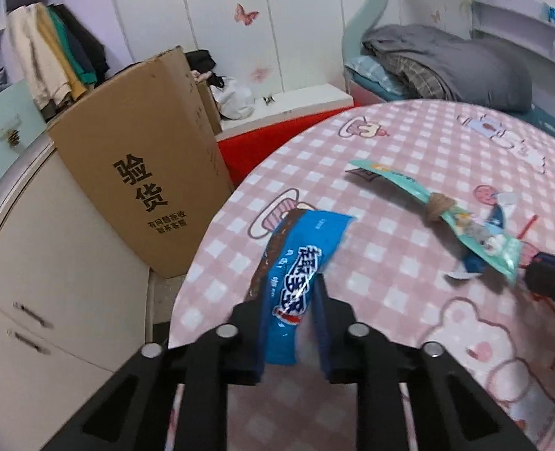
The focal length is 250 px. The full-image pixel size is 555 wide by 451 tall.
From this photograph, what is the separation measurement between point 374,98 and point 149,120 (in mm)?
1022

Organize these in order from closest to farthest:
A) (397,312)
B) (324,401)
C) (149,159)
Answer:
1. (324,401)
2. (397,312)
3. (149,159)

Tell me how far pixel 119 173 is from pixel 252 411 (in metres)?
0.77

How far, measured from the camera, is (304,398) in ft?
0.33

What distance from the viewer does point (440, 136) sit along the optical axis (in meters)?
0.21

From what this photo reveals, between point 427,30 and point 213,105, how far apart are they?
4.154ft

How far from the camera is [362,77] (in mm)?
1099

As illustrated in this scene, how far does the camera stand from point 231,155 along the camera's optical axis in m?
1.11

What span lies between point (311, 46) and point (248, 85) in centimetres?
41.8

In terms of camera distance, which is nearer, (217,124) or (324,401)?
(324,401)

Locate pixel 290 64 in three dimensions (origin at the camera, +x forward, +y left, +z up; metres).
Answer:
(1.155, -0.063, 0.881)

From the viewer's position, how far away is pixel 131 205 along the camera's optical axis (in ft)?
2.43

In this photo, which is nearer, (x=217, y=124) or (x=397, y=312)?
(x=397, y=312)

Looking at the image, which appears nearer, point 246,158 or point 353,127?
point 353,127

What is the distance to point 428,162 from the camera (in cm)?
19.1

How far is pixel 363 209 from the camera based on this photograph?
6.76 inches

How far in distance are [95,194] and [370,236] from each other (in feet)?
2.82

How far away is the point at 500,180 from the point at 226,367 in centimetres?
25.6

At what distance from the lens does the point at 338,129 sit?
25.2cm

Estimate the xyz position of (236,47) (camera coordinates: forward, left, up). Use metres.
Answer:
(1.024, 0.224, 0.915)

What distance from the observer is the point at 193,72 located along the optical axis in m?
0.84

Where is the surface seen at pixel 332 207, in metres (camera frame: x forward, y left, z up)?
(0.179, -0.040, 0.013)

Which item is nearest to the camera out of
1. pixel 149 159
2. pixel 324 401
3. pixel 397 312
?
pixel 324 401
